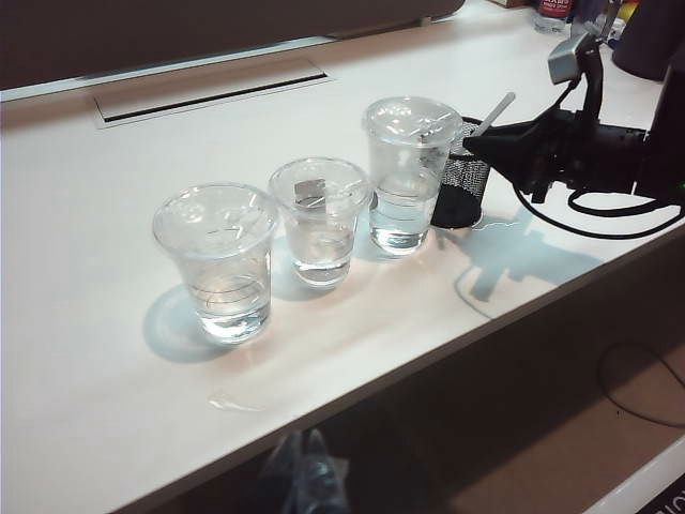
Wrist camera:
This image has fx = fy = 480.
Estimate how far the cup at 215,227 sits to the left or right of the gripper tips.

98 millimeters left

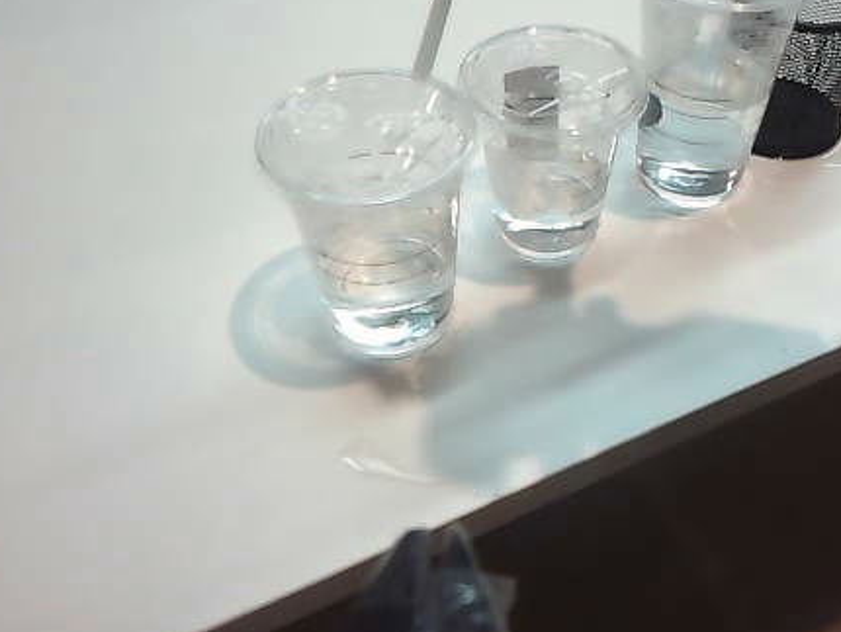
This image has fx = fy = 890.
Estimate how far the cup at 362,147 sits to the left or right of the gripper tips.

62 millimeters left

